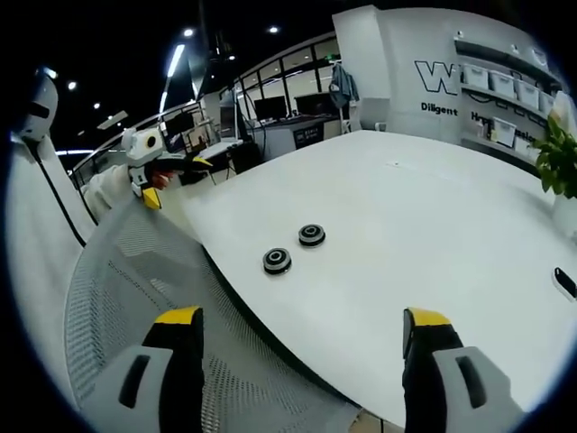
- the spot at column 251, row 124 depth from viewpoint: 2.7 meters
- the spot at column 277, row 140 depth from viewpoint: 2.3 meters
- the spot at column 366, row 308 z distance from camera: 0.2 meters
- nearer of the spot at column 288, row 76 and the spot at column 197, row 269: The spot at column 197, row 269
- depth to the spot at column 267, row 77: 3.6 meters
